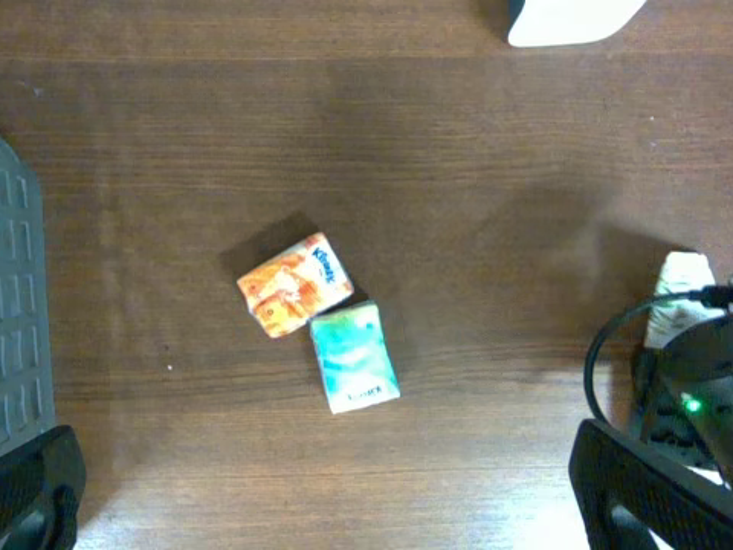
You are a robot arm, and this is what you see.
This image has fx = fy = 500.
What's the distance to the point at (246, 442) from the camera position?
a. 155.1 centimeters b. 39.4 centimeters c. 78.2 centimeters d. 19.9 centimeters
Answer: b
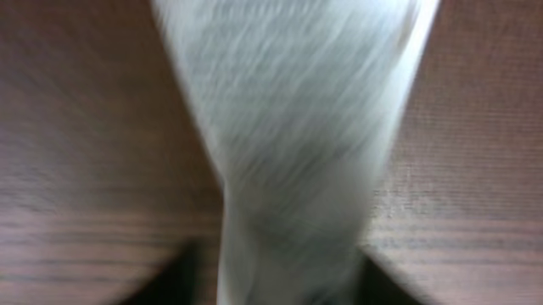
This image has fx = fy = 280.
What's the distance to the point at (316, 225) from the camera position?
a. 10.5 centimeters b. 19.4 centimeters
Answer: a
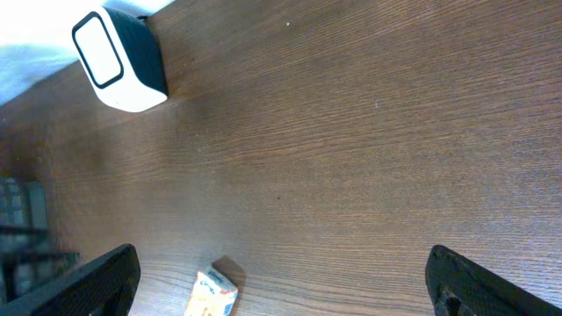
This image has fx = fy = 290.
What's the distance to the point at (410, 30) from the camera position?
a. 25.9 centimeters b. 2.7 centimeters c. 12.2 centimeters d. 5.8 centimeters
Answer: a
